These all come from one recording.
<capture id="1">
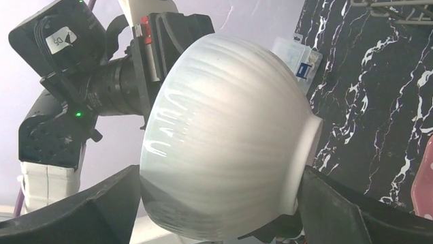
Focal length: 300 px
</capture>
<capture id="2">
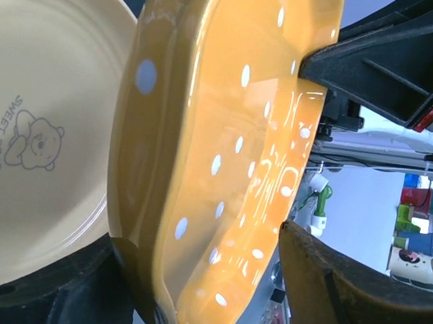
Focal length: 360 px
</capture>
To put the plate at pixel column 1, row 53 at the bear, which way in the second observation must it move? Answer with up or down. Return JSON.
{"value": "down"}
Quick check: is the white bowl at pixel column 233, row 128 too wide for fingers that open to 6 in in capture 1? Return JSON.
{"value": false}
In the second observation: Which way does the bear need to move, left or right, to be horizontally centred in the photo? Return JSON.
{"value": "right"}
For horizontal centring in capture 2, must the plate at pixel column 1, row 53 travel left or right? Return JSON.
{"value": "right"}
